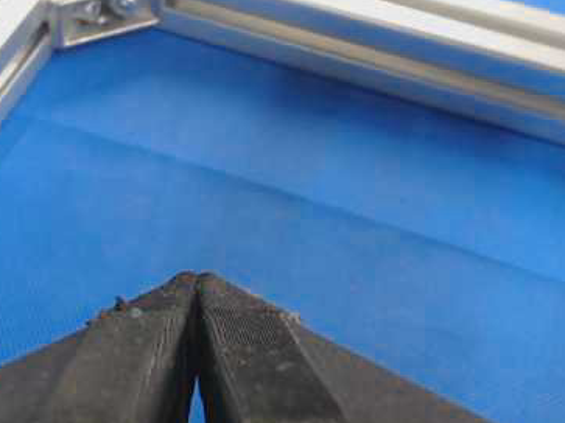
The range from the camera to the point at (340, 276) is 27.2 cm.
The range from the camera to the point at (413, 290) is 27.2 cm.
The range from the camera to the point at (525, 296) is 27.5 cm.
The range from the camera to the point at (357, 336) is 25.8 cm.
